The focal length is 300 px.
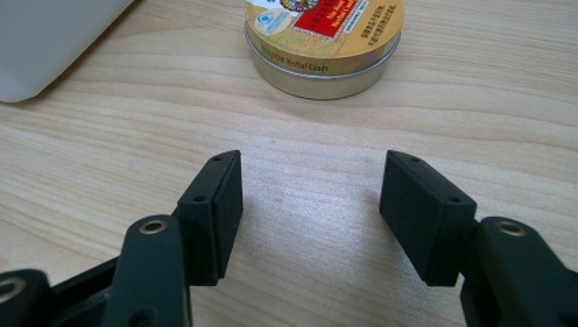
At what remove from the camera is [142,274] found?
0.165ft

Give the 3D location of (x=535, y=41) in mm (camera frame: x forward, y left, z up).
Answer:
(152, -127, 63)

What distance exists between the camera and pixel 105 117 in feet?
0.431

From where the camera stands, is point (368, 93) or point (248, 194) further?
point (368, 93)

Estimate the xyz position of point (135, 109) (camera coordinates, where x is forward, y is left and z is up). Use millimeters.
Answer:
(133, 69, 24)

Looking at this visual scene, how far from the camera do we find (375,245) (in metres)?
0.102

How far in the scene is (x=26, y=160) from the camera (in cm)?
12.2

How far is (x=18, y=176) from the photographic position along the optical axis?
0.387 feet

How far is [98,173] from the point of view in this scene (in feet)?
0.386

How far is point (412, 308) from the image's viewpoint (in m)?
0.092

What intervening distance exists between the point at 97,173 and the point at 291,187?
7.8 centimetres

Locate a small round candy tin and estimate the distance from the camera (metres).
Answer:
(323, 47), 0.117 metres

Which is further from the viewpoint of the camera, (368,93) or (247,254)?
(368,93)

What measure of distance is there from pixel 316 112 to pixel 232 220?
0.224 ft

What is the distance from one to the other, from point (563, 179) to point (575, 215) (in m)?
0.015

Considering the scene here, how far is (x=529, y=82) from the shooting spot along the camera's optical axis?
0.452ft

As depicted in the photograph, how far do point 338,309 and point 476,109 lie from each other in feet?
0.342

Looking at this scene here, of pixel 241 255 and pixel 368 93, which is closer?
pixel 241 255
